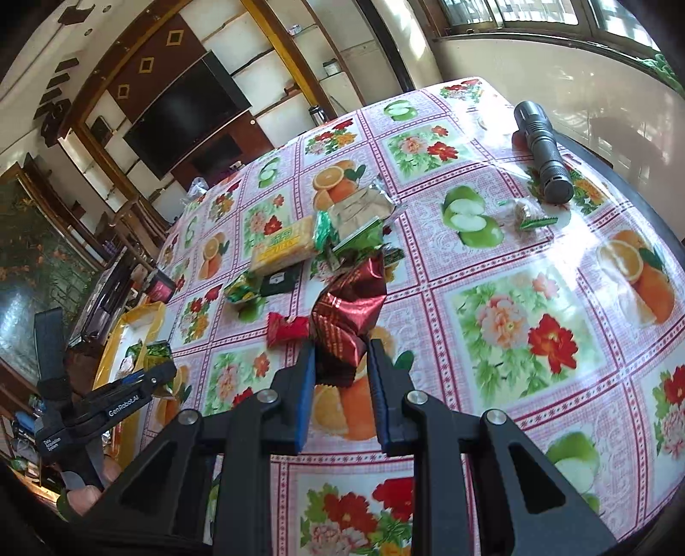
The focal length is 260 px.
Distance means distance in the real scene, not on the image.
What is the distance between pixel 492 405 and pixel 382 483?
3.19 inches

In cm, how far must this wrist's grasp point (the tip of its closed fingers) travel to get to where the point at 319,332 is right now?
2.5

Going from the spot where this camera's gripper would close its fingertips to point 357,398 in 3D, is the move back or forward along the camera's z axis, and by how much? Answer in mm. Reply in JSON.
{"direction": "forward", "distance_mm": 40}

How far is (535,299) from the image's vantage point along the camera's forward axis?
0.147 meters

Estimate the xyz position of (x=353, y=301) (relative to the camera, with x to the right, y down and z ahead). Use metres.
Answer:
(0.006, 0.009, 0.117)

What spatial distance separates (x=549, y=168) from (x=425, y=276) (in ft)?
0.545

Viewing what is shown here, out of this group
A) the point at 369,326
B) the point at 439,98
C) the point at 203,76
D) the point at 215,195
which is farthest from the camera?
the point at 203,76

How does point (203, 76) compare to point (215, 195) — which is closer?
point (215, 195)

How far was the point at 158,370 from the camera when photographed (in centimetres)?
20.2

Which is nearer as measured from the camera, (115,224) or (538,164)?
(538,164)

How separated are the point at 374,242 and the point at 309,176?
0.187 metres

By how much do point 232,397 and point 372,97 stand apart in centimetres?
224.4

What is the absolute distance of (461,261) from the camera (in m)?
0.197

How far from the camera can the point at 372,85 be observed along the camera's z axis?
5.438 feet

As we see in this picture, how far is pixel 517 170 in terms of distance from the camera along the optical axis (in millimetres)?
216

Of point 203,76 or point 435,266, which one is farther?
point 203,76

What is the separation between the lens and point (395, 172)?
28.3 cm

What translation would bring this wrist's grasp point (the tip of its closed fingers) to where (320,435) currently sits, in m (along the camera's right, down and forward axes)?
(-0.014, 0.071, 0.033)

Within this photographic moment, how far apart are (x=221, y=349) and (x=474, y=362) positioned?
0.810ft

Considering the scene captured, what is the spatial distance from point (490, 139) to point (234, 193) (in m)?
0.437

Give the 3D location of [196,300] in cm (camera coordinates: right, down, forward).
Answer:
(-22.4, 2.7, 36.9)

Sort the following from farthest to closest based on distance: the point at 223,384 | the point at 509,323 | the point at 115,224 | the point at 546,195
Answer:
the point at 115,224, the point at 223,384, the point at 546,195, the point at 509,323

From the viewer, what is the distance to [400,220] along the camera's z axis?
0.853 feet

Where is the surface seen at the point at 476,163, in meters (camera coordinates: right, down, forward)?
(0.151, -0.131, 0.241)

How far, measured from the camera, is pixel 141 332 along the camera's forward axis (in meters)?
0.397

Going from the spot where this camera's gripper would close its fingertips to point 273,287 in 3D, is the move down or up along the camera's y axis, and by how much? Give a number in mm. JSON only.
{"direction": "up", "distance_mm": 31}

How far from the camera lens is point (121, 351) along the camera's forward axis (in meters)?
0.377
